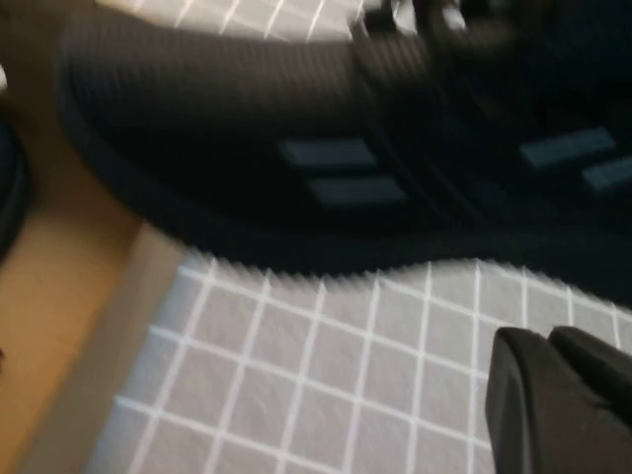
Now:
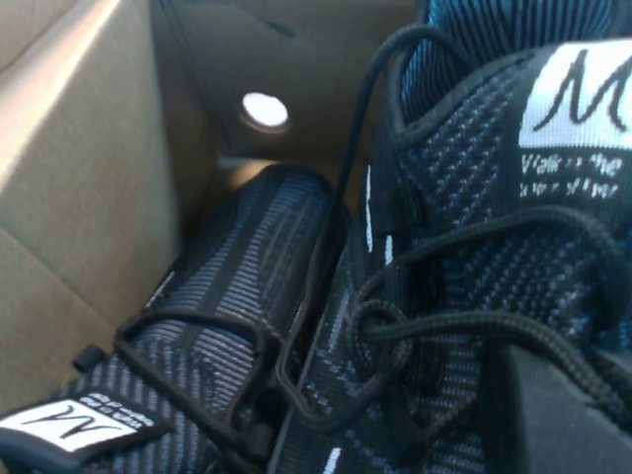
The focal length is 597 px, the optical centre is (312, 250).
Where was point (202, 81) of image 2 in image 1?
out of view
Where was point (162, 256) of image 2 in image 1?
out of view
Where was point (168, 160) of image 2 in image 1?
out of view
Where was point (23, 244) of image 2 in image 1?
out of view
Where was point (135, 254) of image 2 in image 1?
out of view
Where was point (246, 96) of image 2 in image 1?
out of view
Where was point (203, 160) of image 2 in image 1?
out of view
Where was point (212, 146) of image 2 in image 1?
out of view
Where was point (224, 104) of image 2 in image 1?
out of view
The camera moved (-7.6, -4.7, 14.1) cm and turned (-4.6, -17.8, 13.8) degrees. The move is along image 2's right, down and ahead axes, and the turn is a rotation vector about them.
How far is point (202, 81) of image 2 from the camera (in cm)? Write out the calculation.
Match in image 1: out of view, so can't triangulate
Depth by eye ≈ 27.7 cm
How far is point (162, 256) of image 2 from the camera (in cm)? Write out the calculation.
Match in image 1: out of view, so can't triangulate
Depth by eye ≈ 27.7 cm
